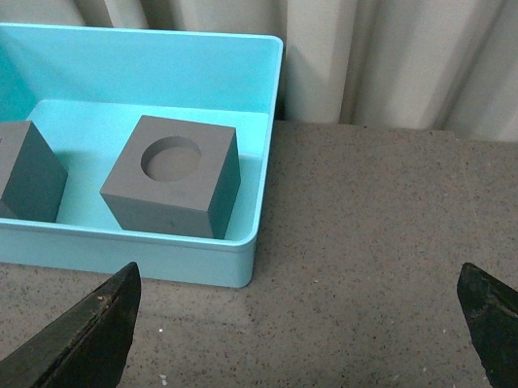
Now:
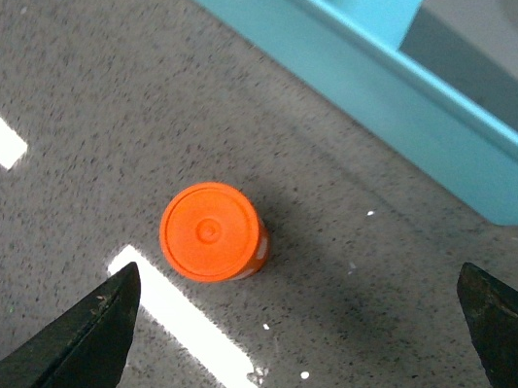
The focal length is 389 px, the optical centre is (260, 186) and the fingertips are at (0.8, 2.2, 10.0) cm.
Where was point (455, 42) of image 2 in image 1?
[132, 202]
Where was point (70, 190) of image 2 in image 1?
out of view
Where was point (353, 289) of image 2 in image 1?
out of view
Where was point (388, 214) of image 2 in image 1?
[172, 324]
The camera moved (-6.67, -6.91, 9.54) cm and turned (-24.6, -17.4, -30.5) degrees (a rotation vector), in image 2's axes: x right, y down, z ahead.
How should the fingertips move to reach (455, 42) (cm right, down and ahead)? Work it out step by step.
In image 1: (132, 202)
Lens distortion: small
With the camera's turn undone = (132, 202) rotated by (24.6, 17.4, 30.5) degrees = (300, -4)
Parallax in x = 300 − 455 = -155 px
Pixels from centre = 300 − 260 = 40 px
Depth = (focal length × move right − pixels from centre × move ahead) ÷ parallax = (389 × (-6.67) − 40 × 9.54) ÷ (-155) = (-2594.63 − 381.6) ÷ (-155) = -2976.23 ÷ (-155) = 19.2 cm
Right of the camera ≈ 9.8 cm
Down from the camera ≈ -7.2 cm
From the fingertips = (right, down, depth) − fingertips = (9.8, -7.2, 19.2) − (0.8, 2.2, 10.0) = (9.0, -9.4, 9.2) cm
Would closing now pinch that exact spot? no
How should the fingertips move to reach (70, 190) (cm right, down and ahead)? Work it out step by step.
In image 1: out of view, so can't triangulate
Depth by eye ≈ 26.8 cm
Right of the camera = (x − centre x) × depth ÷ focal length = (70 − 260) × 26.8 ÷ 389 = -13.1 cm
Down from the camera = (y − centre y) × depth ÷ focal length = (190 − 186) × 26.8 ÷ 389 = 0.3 cm
From the fingertips = (right, down, depth) − fingertips = (-13.1, 0.3, 26.8) − (0.8, 2.2, 10.0) = (-13.9, -1.9, 16.8) cm
Would closing now pinch that exact spot? no
